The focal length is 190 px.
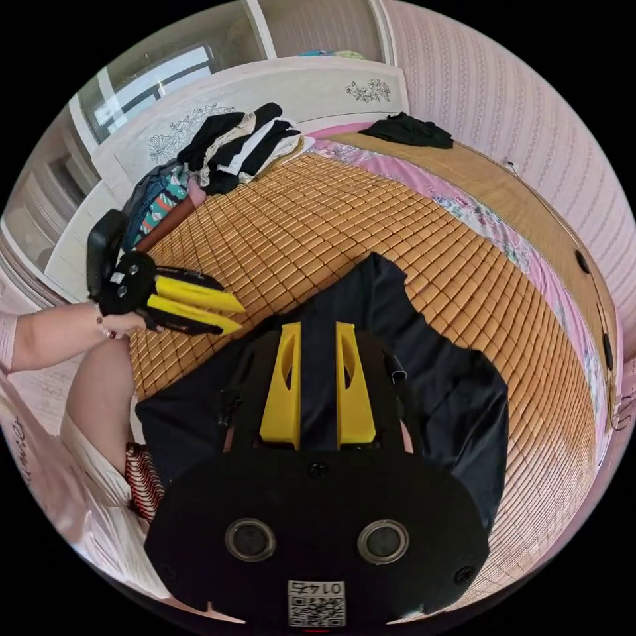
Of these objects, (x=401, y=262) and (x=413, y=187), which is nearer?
(x=401, y=262)

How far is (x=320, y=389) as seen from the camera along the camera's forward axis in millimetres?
204

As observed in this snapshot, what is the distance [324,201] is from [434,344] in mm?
380

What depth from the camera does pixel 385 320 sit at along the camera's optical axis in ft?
0.794

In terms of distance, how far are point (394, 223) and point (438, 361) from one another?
0.891 ft

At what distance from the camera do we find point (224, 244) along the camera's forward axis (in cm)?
37.2

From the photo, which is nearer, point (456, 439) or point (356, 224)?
point (456, 439)

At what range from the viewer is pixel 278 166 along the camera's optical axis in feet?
1.710

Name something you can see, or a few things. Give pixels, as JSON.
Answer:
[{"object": "small dark garment", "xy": [403, 129]}, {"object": "white headboard", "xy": [265, 86]}, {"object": "pink flowered sheet", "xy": [477, 212]}]

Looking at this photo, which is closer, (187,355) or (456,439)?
(456,439)

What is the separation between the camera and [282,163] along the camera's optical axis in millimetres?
527

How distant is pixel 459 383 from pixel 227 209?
66.1 cm

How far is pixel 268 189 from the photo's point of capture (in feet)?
1.498

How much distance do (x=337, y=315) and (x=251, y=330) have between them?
130 mm

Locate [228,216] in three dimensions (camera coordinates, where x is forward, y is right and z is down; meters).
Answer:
(0.430, -0.250, -0.297)

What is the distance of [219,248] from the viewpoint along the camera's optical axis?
36.9cm

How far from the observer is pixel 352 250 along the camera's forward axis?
304mm

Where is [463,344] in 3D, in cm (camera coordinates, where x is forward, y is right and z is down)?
(21.5, 20.4, 2.9)
